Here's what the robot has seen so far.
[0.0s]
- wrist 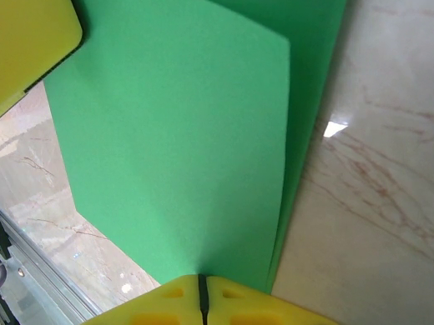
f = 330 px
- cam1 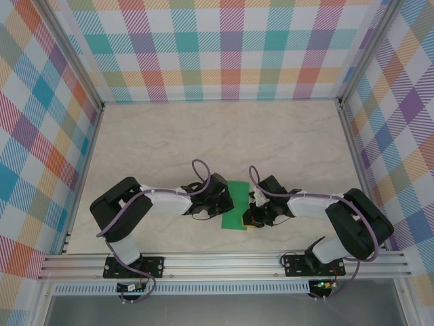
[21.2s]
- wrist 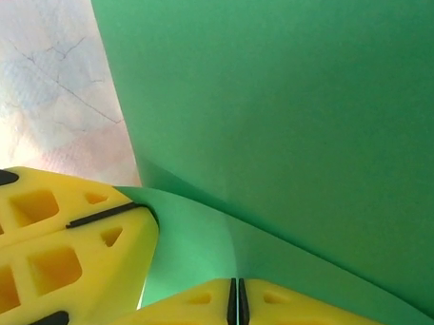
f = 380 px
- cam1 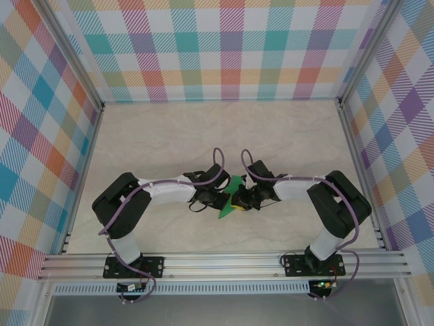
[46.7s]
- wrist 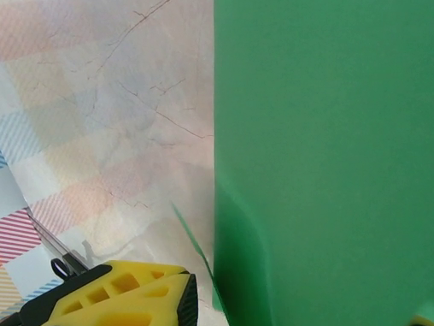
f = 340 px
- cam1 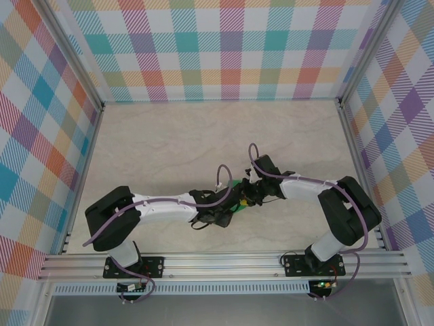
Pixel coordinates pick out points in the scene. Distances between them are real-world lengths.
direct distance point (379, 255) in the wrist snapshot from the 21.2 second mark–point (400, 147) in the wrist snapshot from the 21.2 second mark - 21 mm
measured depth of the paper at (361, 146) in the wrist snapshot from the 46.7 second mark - 84 mm
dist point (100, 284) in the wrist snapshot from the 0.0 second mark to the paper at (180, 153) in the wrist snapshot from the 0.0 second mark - 128 mm
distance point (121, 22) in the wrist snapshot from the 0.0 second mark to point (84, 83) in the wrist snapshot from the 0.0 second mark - 27 mm
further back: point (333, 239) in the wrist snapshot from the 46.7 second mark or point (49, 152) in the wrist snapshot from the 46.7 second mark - Point (49, 152) in the wrist snapshot from the 46.7 second mark
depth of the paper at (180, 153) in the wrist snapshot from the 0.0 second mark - 74 mm
